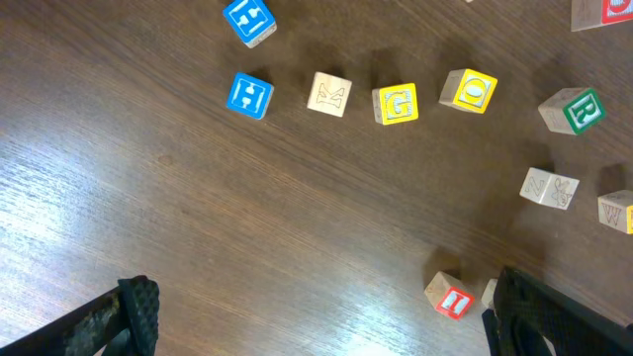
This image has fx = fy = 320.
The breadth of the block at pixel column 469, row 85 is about 4.0 cm.
